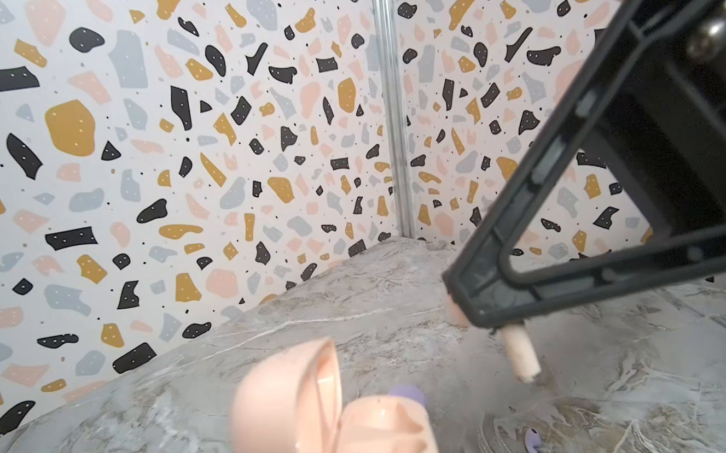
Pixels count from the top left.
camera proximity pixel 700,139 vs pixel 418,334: Pixel 700,139
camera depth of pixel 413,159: 96.4 cm
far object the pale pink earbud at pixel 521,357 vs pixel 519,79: Pixel 519,79
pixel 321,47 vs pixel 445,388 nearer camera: Pixel 445,388
